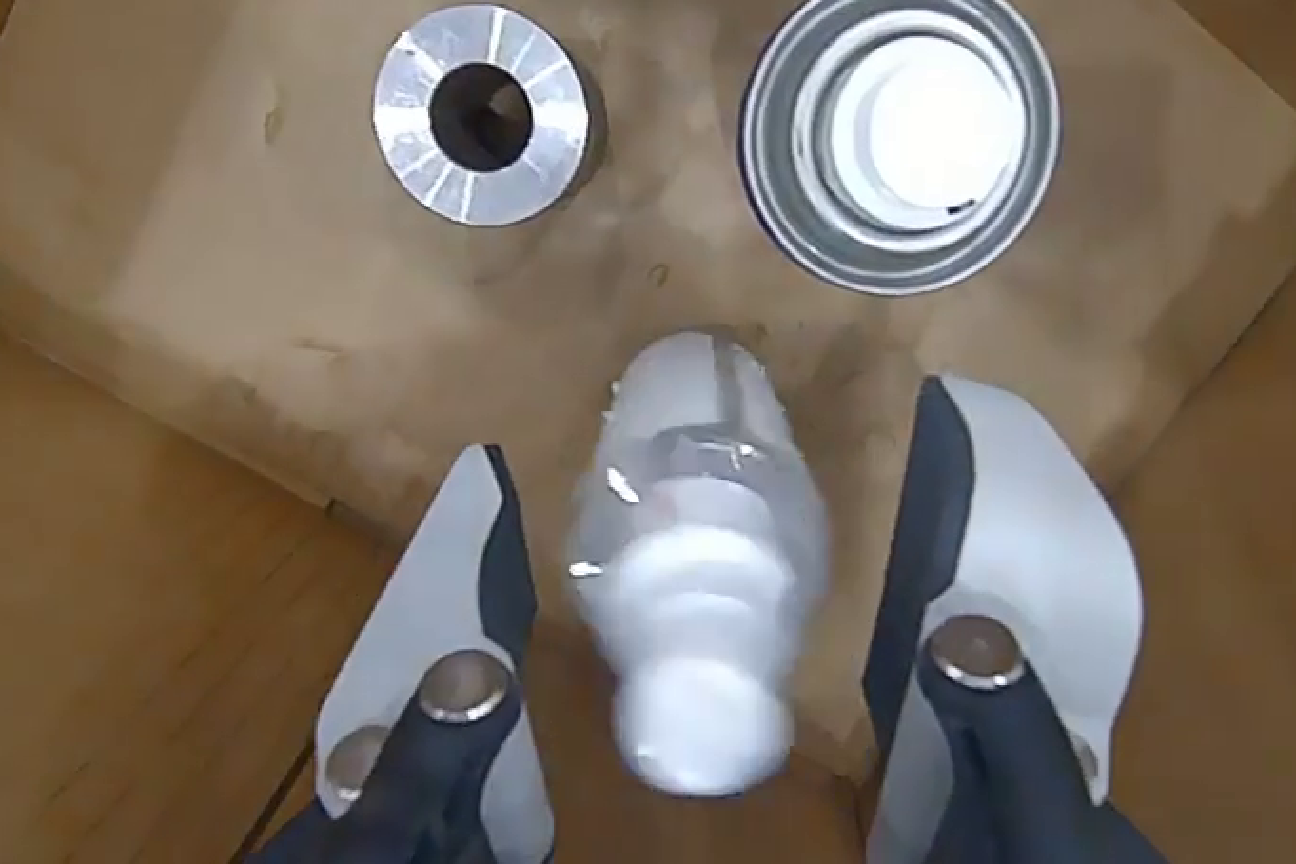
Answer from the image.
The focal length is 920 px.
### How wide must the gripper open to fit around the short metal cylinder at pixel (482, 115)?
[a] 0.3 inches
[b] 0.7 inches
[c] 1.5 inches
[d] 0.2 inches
c

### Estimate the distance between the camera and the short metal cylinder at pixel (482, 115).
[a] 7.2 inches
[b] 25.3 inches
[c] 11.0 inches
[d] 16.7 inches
a

